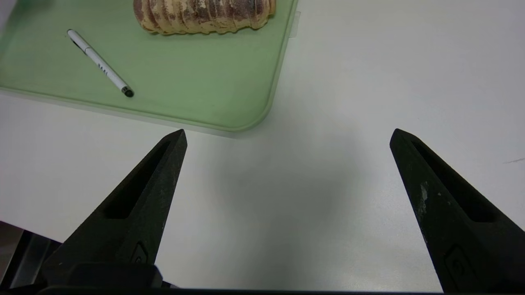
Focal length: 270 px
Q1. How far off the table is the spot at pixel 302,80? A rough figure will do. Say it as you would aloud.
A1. Zero millimetres.

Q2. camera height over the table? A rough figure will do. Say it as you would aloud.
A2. Two hundred twenty-eight millimetres.

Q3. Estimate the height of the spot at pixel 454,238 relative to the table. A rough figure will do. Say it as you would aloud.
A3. One hundred forty-two millimetres.

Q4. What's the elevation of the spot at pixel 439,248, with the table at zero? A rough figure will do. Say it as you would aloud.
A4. One hundred thirty-four millimetres.

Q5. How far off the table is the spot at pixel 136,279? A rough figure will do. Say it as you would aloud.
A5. One hundred seventy-six millimetres.

